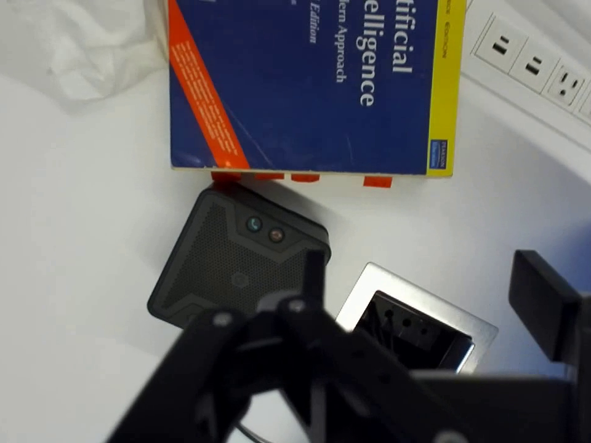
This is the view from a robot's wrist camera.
With the point at (273, 331) set to zero depth, the point at (20, 55) sits at 299 mm.
Going straight from the green phone button at (253, 224) to the point at (518, 63) covers 296 mm.
The camera's distance to the green phone button at (253, 224) comes out to 384 mm.
The distance from the camera to the point at (8, 160) is 434 mm.
The estimated distance from the point at (20, 55) to the point at (20, 227) is 154 mm.
